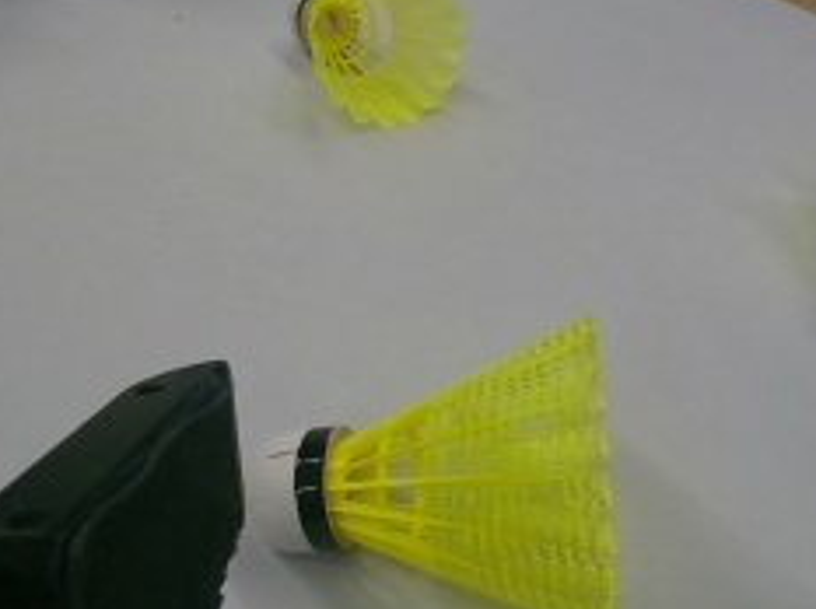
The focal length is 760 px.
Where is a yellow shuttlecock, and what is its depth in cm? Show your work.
Location: (488, 467)
Endpoints: (312, 512), (608, 478)
Span in pixels = sqrt((608 - 312)**2 + (512 - 478)**2) = 298 px
True span ~ 5.9 cm
Distance = focal length * true span / span in pixels = 760 * 5.9 / 298 = 15.0 cm
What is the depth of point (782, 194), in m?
0.29
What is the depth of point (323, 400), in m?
0.20
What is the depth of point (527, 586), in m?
0.14
